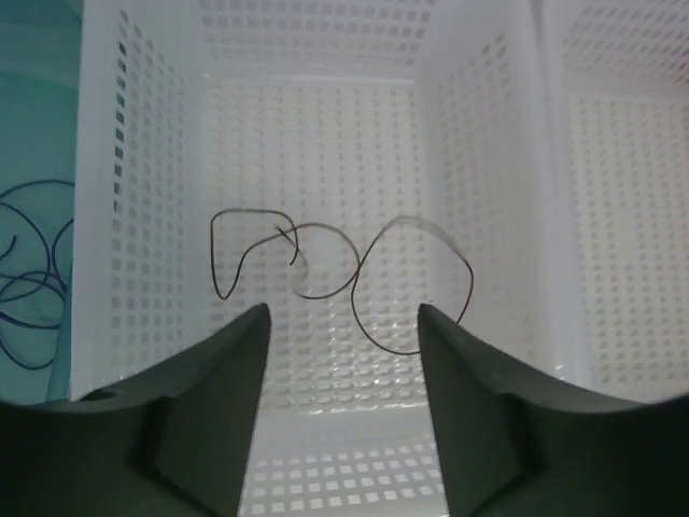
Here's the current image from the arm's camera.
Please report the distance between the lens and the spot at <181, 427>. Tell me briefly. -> The spot at <181, 427> sits about 71 millimeters away.
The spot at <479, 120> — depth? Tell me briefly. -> Its depth is about 305 millimeters.
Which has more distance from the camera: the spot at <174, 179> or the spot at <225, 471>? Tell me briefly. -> The spot at <174, 179> is further.
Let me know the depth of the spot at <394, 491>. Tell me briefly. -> Maybe 239 millimeters.
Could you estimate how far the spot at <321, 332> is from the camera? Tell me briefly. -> I'd estimate 325 millimeters.
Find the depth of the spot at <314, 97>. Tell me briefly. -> 349 millimeters.
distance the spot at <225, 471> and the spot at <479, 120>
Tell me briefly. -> Straight line: 287 millimeters.
